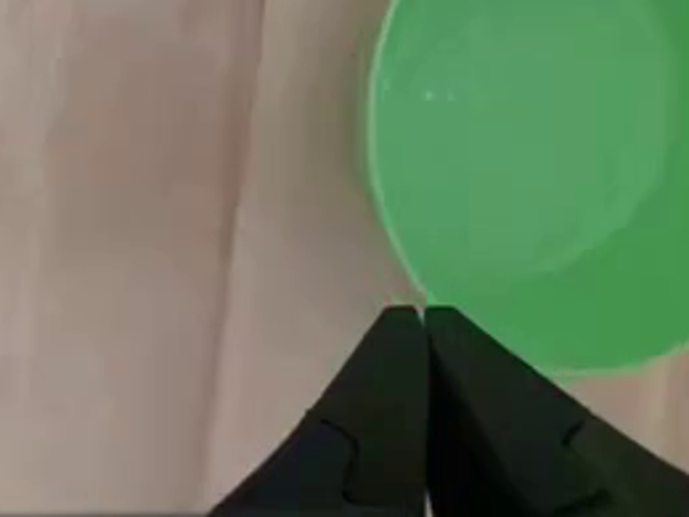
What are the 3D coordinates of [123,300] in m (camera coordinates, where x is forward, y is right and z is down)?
(0.214, -0.055, 0.010)

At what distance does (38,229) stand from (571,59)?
0.144m

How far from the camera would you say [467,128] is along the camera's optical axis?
8.85 inches

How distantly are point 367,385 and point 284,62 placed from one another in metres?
0.146

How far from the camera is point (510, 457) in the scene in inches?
2.73

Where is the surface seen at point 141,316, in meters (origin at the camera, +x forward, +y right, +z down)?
(0.217, -0.051, 0.014)

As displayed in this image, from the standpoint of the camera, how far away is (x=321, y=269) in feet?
0.754

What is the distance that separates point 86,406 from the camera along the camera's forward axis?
21.7 centimetres

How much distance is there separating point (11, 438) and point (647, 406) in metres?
0.189

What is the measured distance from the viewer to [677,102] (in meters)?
0.228

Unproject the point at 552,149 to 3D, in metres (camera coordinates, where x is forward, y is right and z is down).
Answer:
(0.233, 0.057, -0.030)

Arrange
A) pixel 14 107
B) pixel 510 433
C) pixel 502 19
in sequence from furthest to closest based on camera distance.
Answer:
1. pixel 502 19
2. pixel 14 107
3. pixel 510 433

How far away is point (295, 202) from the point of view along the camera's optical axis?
223 mm

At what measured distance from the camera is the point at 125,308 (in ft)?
0.706

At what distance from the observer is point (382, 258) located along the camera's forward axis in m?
0.235

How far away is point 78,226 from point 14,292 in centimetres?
2.2

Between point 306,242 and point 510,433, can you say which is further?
point 306,242

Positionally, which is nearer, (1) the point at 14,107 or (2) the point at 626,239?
(1) the point at 14,107

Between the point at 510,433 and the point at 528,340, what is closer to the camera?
the point at 510,433

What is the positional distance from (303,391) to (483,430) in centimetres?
16.4

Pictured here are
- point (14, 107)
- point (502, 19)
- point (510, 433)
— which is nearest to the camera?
point (510, 433)

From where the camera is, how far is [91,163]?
20.5cm

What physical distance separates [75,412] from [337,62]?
0.362 feet
